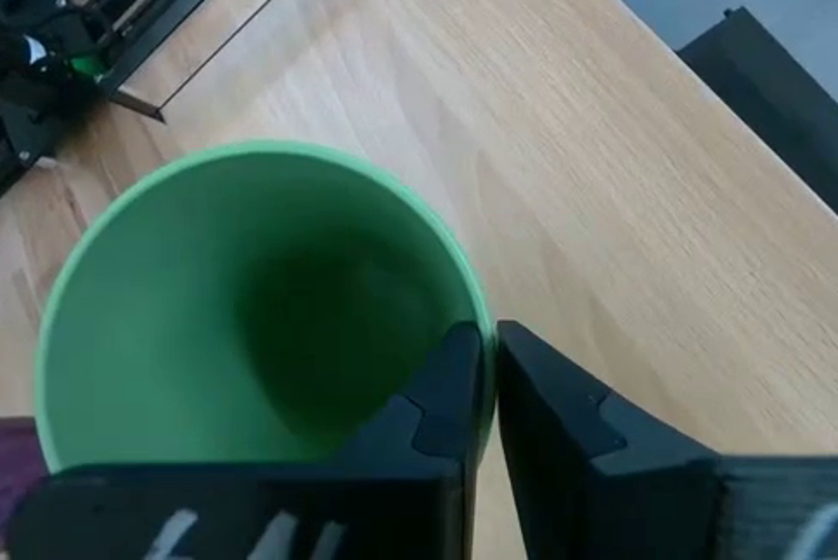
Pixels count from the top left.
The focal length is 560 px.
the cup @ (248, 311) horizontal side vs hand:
left
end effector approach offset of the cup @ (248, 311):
4.0 cm
